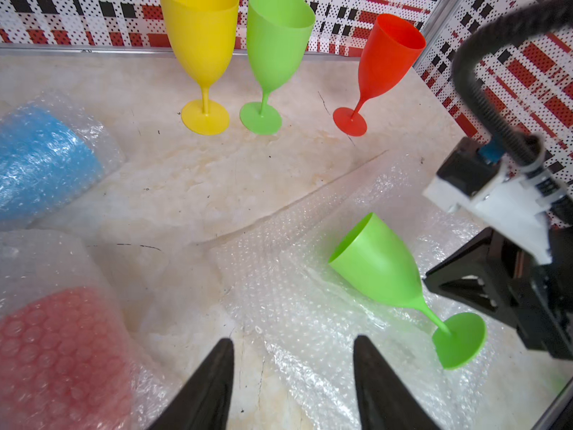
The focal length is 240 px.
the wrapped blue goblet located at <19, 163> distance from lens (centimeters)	21.8
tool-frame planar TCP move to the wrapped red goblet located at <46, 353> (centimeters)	left by 16.2 / down by 6.1
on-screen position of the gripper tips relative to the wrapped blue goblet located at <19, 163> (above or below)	below
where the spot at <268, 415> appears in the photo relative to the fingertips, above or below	below
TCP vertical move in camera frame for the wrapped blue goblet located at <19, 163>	up
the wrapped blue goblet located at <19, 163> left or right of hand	left
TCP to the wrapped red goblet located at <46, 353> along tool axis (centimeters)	4.0
